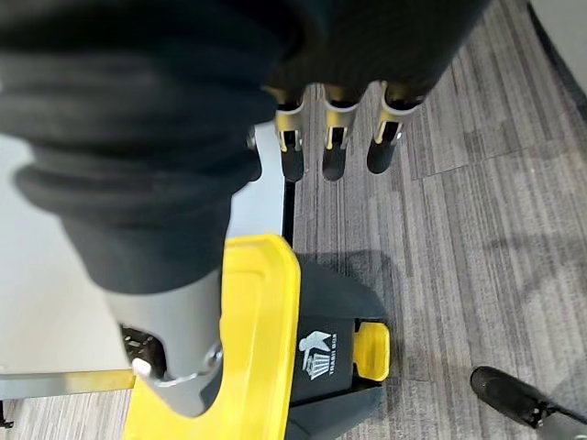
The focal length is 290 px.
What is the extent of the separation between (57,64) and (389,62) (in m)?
0.07

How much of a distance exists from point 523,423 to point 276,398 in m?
0.43

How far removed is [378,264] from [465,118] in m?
0.39

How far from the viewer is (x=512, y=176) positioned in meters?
0.59

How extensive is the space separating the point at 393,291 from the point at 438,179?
0.919ft

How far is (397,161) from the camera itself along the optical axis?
2.455 feet

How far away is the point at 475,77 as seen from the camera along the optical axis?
2.245 ft

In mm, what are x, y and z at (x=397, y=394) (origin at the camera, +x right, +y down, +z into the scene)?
(241, 336, 607)

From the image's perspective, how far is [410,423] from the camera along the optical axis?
0.58 m

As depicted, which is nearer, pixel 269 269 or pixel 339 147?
pixel 339 147

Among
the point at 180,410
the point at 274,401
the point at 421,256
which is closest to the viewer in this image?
the point at 180,410

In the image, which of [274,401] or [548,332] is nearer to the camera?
[274,401]

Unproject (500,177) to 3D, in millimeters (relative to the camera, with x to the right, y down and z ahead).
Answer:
(453, -117, 604)

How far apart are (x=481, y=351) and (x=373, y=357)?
196 mm

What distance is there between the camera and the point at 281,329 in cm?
35.0

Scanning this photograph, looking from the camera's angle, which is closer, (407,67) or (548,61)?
(407,67)

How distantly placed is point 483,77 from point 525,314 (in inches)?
20.90

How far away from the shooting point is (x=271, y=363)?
1.125ft

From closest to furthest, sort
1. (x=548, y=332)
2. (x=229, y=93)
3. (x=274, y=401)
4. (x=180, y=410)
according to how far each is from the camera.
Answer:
1. (x=229, y=93)
2. (x=180, y=410)
3. (x=274, y=401)
4. (x=548, y=332)

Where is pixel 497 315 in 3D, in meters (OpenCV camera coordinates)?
(0.403, 0.154, 0.545)

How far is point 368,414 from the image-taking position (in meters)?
0.58

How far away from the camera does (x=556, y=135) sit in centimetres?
56.4

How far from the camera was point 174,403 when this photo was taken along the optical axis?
81 millimetres
